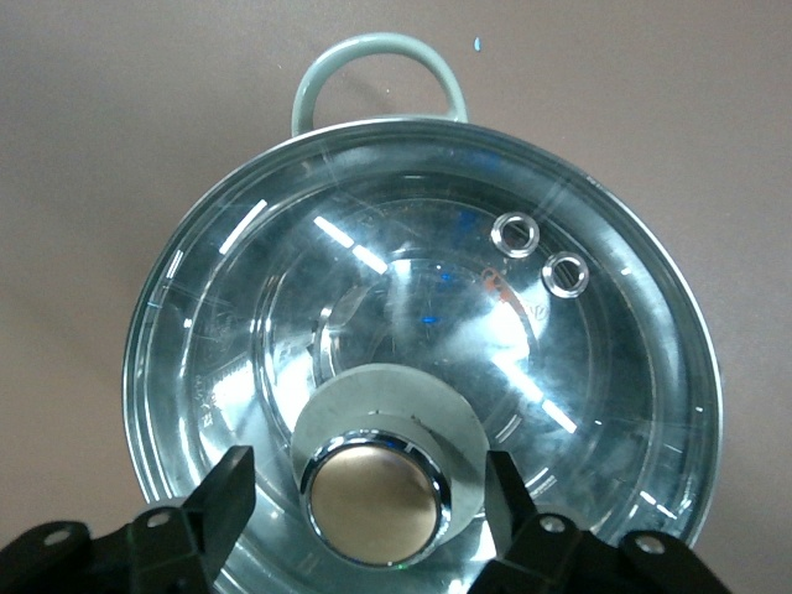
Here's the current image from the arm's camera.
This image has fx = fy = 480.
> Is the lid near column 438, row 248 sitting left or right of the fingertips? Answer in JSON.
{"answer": "right"}
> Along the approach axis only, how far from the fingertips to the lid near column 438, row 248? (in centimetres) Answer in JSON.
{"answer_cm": 6.8}
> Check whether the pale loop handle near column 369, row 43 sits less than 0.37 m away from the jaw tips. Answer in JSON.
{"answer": true}
